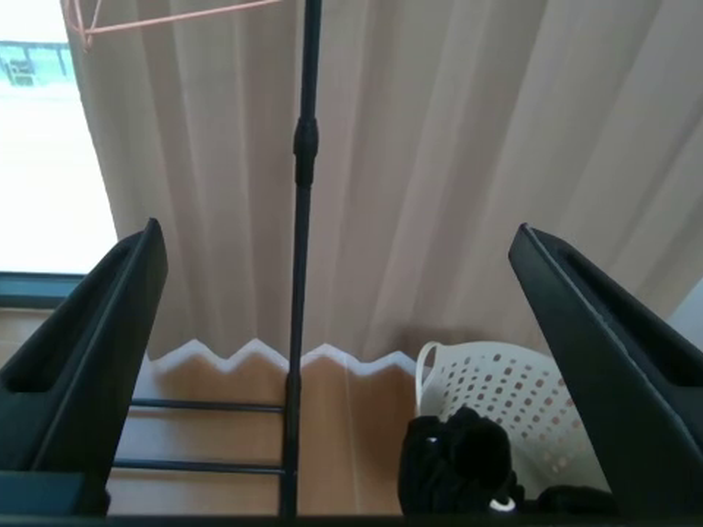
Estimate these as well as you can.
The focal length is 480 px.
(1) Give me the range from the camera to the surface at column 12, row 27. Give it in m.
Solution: 0.963 meters
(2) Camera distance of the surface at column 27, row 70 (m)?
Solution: 1.032 meters
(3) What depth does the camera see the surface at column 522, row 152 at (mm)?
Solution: 932 millimeters
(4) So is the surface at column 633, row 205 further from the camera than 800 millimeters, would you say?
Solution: yes
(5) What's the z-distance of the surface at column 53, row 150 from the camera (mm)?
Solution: 1159 millimeters
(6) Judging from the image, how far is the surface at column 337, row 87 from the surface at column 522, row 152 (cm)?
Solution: 37.1 centimeters
